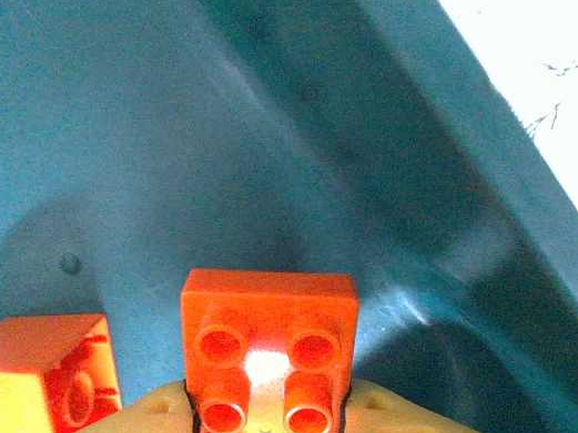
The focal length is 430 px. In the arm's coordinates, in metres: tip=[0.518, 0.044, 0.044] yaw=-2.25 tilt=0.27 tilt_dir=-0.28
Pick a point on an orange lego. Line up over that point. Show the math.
Orange lego: pixel (43, 374)
Spot straight below the gripper: (266, 409)
Offset right in the image ≈ -0.044 m
Offset up in the image ≈ 0.010 m
Image right, in the arm's axes = (cos(yaw), sin(yaw)) = (cos(-2.25), sin(-2.25)) = (-0.628, -0.778)
Image up, in the arm's axes = (-sin(yaw), cos(yaw)) = (0.778, -0.628)
Move = offset right · image right + offset up · image up = -0.044 · (-0.628, -0.778) + 0.010 · (0.778, -0.628) = (0.035, 0.028) m
Target = tip + move = (0.518, 0.044) + (0.035, 0.028) = (0.553, 0.072) m
Distance to move = √(0.035² + 0.028²) = 0.045 m
Already lined up (within 0.02 m)? 0.045 ≥ 0.02, so no
